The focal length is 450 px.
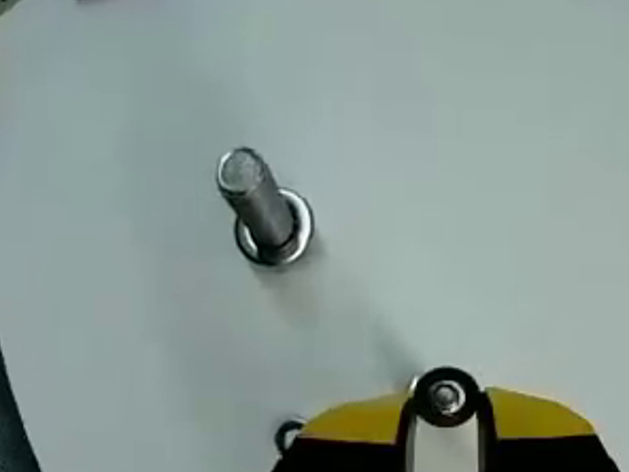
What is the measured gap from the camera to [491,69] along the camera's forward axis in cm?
22.7

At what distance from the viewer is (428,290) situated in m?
0.190

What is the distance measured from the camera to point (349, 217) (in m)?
0.208

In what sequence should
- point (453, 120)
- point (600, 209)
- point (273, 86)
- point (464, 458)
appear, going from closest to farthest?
point (464, 458) < point (600, 209) < point (453, 120) < point (273, 86)

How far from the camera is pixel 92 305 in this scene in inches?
8.44

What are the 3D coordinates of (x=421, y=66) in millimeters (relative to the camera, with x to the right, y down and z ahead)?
(58, -96, 234)

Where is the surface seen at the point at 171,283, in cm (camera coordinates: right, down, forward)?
(-7.1, 2.4, 21.1)

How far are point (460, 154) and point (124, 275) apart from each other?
183mm

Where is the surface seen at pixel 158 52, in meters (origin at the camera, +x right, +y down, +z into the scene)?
(-0.113, -0.119, 0.273)

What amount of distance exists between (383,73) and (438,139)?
5.3cm

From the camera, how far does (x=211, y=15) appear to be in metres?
0.278

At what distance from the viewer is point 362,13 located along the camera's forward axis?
0.257 meters

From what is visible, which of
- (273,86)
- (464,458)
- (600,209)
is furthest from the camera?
(273,86)

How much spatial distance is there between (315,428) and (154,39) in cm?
28.1

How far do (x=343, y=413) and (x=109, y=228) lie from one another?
0.592 ft

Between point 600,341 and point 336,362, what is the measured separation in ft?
0.387

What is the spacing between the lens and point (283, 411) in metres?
0.182

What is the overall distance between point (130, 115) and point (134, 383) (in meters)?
0.155

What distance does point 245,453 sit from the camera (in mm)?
178

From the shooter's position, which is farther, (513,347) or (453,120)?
(453,120)

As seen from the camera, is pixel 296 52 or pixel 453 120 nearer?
pixel 453 120

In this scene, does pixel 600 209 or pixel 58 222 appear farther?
pixel 58 222

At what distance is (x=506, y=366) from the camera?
17.2 centimetres
